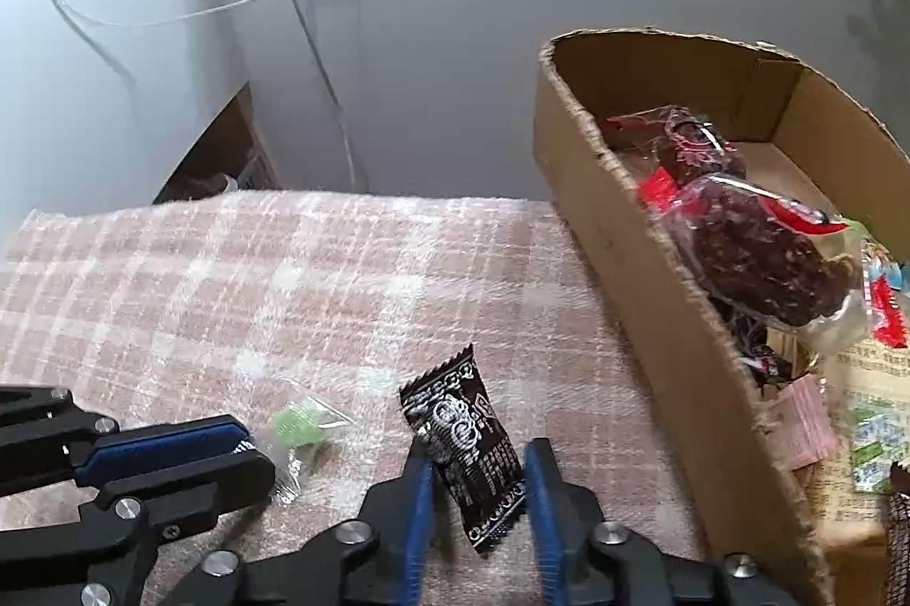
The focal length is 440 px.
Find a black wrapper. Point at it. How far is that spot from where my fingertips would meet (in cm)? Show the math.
Where the fingertips would meet: pixel (478, 459), depth ≈ 12.9 cm
Black wrapper: pixel (466, 452), depth ≈ 11.6 cm
Ahead = object depth − fingertip depth = 11.6 − 12.9 = -1.3 cm
Right of the fingertips ≈ -0.3 cm
Down from the fingertips ≈ -0.6 cm
Straight-line distance = √(ahead² + right² + down²) = √((-1.3)² + (-0.3)² + (-0.6)²) = 1.5 cm
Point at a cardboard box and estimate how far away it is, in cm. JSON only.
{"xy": [644, 288], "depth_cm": 10.5}
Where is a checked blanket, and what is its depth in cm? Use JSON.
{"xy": [189, 288], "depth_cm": 15.8}
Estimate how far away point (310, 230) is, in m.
0.170
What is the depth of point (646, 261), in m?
0.097
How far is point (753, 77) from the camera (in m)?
0.160
